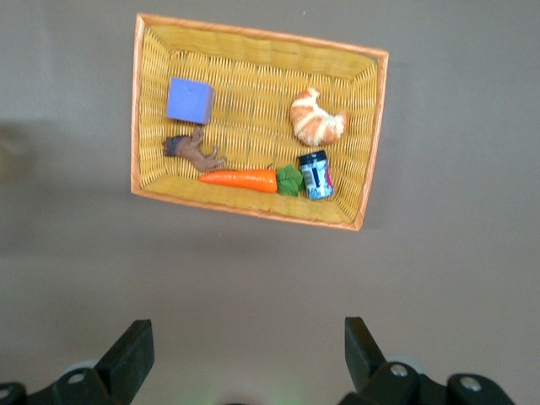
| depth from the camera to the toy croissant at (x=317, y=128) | 536 millimetres |
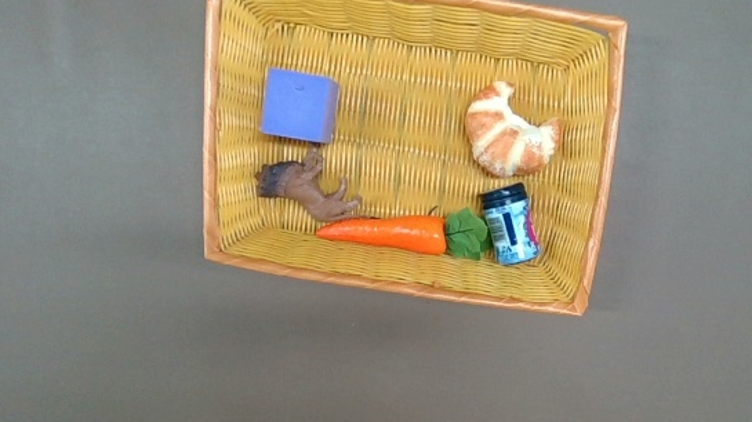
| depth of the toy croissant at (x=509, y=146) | 530 millimetres |
